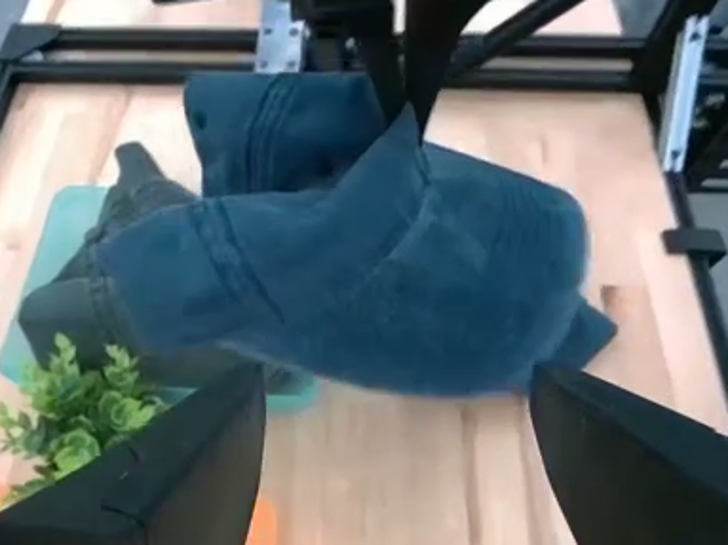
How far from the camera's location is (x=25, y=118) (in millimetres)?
670

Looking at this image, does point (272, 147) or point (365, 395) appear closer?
point (272, 147)

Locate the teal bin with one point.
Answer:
[75, 226]

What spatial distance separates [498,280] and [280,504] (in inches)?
12.64

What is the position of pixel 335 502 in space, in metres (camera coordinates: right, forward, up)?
(-0.023, 0.494, -0.185)

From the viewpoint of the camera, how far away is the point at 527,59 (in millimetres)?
744

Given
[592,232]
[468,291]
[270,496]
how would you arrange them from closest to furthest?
[468,291] → [270,496] → [592,232]

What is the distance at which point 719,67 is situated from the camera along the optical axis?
745mm

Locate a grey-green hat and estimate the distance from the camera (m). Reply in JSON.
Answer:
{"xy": [90, 300], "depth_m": 0.413}

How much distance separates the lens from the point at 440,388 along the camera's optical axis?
0.268 meters

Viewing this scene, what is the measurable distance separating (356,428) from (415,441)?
5.1 cm

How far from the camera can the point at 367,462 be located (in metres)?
0.512

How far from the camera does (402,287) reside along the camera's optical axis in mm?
250

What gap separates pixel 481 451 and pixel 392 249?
327mm

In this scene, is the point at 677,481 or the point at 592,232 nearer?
the point at 677,481

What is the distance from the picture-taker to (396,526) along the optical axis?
48.8 cm

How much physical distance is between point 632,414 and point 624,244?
0.594 meters

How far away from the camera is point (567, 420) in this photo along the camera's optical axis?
3.66 inches

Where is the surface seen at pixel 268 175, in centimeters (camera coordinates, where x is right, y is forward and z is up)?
(-4.8, 30.6, 4.8)
